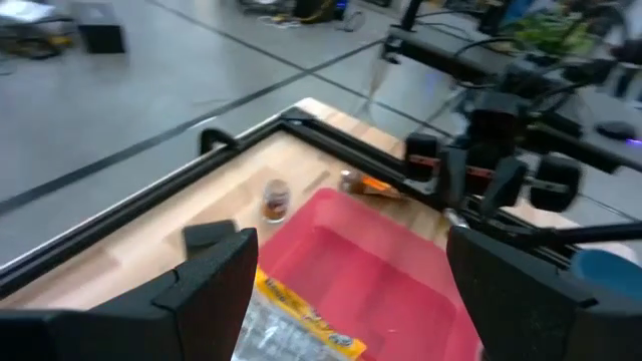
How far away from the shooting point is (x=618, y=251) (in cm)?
54.9

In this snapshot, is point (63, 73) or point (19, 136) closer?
point (19, 136)

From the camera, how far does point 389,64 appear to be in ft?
3.688

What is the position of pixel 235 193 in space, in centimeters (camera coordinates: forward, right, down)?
(52.5, -14.3, 1.5)

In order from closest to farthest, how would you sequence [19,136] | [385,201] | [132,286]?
[132,286] < [385,201] < [19,136]

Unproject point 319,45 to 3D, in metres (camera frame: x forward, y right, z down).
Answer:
(3.884, -0.051, -1.655)

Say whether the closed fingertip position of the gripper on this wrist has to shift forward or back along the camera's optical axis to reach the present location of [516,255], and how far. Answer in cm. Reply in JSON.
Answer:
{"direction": "back", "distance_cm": 2.7}

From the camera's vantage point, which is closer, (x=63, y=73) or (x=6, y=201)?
(x=6, y=201)

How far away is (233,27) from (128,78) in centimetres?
168.9

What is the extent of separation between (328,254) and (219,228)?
173mm

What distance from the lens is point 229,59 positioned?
3.082m

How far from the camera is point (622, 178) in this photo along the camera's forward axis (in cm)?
259.8

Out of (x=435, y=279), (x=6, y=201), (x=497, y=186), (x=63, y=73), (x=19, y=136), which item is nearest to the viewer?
(x=497, y=186)

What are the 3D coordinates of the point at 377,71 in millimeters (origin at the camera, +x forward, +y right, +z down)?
(1185, 197, -409)

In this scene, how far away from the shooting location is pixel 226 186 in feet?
1.746

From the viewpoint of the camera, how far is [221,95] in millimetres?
2556

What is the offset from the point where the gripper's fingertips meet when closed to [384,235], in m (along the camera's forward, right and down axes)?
(0.360, 0.078, 0.055)

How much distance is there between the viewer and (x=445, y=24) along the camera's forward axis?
1120 mm

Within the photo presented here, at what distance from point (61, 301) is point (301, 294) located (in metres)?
0.263

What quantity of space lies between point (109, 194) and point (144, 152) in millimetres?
365

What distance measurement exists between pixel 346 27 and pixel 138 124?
3533 mm

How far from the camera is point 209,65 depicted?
290.7 cm

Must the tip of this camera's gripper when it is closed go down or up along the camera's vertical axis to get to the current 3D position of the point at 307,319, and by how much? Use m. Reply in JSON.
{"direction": "down", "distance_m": 0.103}

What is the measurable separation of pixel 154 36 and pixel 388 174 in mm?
3379

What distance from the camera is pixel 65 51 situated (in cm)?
258.0

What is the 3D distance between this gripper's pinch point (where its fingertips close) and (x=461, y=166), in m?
0.290
